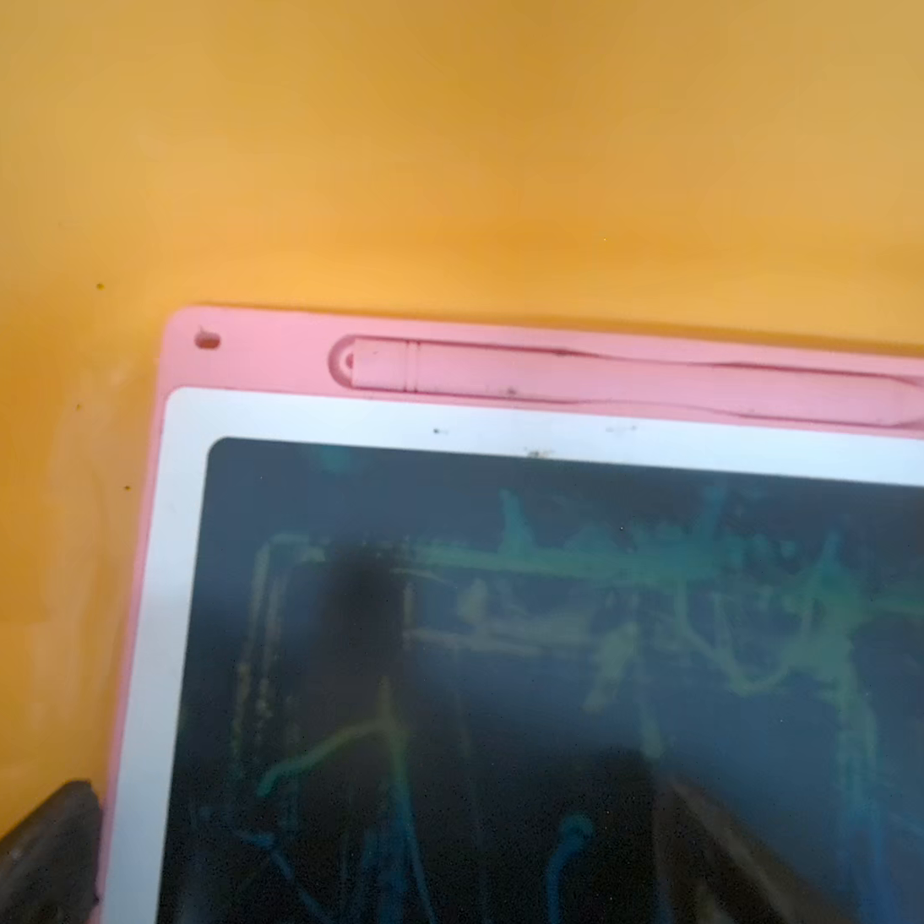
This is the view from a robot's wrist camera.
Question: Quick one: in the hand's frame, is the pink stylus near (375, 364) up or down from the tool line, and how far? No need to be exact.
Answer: up: 0.06 metres

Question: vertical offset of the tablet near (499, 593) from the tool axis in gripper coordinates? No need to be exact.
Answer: up: 0.03 metres

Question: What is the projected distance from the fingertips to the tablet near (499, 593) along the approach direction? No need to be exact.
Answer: 0.02 metres

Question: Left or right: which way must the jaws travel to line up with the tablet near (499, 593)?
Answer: right

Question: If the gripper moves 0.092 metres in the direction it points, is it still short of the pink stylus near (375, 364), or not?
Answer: no

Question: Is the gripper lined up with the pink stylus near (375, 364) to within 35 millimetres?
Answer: no

